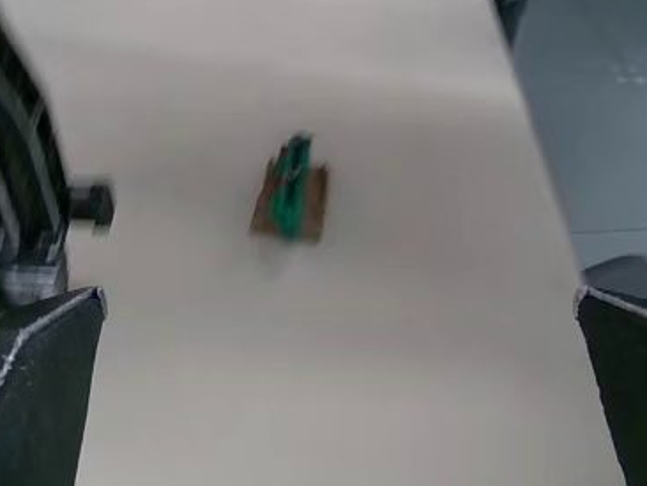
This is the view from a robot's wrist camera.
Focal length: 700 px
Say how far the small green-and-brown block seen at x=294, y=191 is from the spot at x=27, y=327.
198 mm
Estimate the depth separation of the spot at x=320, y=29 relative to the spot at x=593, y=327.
263 mm
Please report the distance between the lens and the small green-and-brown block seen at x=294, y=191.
268 mm
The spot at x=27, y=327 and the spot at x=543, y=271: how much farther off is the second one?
192 mm
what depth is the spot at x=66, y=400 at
82 mm
